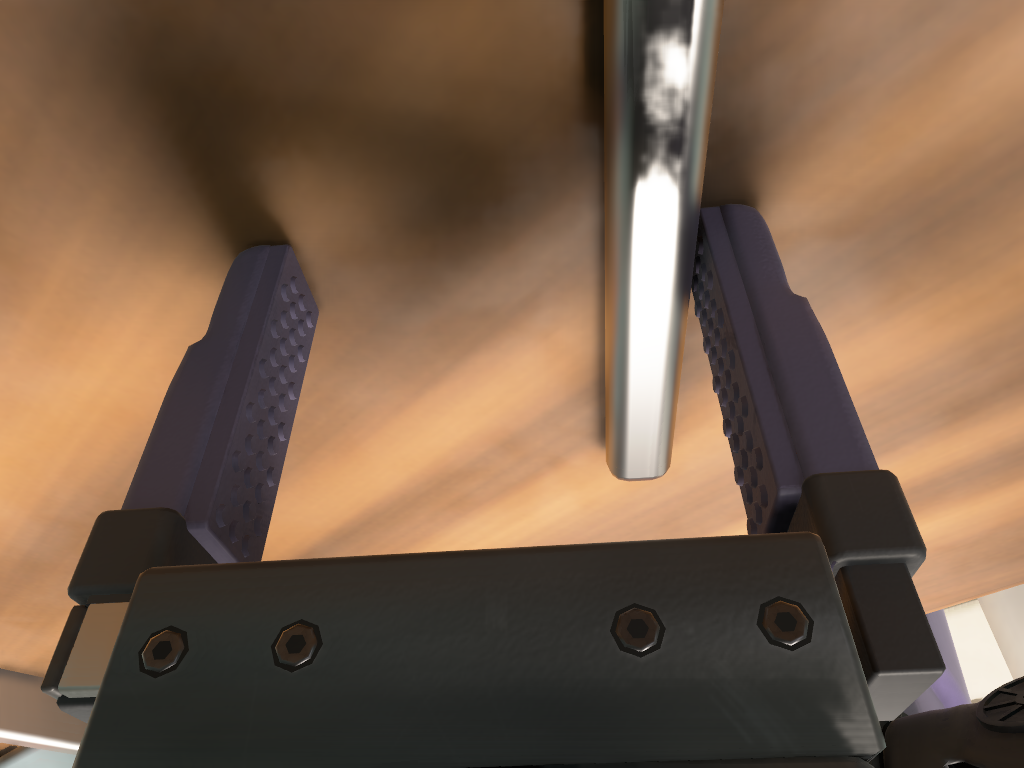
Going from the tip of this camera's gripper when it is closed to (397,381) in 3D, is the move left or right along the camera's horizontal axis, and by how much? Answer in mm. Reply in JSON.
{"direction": "left", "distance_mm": 21}

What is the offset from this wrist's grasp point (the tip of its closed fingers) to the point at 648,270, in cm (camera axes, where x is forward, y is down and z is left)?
(-1.1, 0.3, -2.5)

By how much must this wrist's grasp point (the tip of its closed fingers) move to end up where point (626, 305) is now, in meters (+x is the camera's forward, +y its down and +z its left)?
(-0.005, 0.008, -0.023)

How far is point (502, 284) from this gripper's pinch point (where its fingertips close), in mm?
6

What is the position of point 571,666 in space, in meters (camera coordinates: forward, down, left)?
(0.063, 0.025, -0.005)

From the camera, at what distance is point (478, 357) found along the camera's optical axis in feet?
0.485

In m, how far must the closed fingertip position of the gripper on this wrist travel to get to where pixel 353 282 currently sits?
0.027

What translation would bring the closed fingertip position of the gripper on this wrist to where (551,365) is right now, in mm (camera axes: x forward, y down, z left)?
(21, 18, -11)

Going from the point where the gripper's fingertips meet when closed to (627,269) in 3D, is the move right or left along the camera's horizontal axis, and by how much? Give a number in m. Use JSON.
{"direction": "right", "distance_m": 0.022}

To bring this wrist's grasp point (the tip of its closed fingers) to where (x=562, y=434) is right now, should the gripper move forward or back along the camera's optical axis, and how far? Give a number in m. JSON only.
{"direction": "forward", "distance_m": 0.039}

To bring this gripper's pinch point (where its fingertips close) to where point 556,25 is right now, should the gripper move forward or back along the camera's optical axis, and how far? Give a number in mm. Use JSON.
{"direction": "back", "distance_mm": 31}

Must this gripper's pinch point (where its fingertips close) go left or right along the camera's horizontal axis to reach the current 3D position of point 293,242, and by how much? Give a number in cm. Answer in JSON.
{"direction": "left", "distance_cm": 3.5}

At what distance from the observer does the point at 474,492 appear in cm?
18.7

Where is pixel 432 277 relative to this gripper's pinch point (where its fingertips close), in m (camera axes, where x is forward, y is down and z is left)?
(0.003, 0.002, 0.012)

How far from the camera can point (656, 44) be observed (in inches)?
3.54

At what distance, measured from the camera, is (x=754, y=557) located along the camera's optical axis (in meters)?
0.068

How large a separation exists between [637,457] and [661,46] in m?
0.089

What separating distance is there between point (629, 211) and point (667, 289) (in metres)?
0.017

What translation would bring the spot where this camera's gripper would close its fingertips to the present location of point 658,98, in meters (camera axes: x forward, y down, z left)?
(-0.033, -0.016, -0.022)
